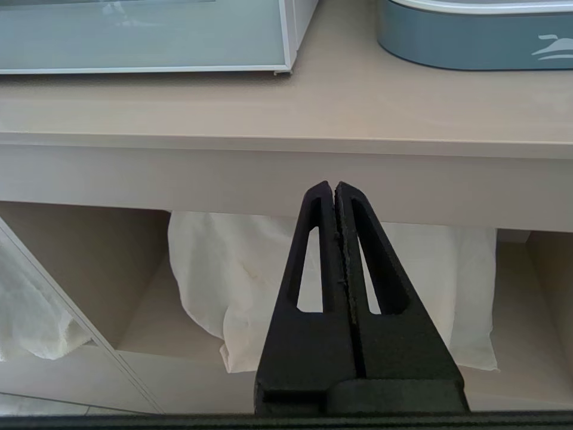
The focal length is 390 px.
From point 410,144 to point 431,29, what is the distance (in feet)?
0.47

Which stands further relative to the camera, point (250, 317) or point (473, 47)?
point (250, 317)

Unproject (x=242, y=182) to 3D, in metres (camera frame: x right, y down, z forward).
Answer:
(-0.041, -0.031, 0.363)

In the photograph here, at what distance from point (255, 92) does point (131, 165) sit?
0.451 ft

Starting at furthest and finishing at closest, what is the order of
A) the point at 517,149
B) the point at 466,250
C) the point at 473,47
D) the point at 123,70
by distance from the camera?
the point at 466,250
the point at 123,70
the point at 473,47
the point at 517,149

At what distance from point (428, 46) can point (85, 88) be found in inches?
14.07

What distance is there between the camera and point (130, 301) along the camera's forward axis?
30.56 inches

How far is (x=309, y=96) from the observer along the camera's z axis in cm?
36.0

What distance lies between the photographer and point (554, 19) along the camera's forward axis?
0.33 metres

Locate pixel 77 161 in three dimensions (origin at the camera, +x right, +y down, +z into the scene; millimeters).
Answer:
(-205, -52, 383)

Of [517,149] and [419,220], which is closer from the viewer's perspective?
[517,149]

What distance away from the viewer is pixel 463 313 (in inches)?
23.84

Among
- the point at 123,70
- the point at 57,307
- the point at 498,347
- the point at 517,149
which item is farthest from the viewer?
the point at 57,307

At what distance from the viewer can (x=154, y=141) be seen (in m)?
0.34

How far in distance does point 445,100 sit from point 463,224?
0.12m

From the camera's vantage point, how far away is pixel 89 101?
393mm

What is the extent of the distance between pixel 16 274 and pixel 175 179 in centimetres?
56.6

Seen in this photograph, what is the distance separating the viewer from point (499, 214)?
343 millimetres

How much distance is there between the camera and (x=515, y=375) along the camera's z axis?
0.63m

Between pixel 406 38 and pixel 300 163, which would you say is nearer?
pixel 300 163

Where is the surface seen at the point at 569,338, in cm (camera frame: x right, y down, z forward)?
(48.2, 21.0, 63.2)

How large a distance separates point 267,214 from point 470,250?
0.32 m

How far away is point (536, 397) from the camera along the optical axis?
1.992 feet
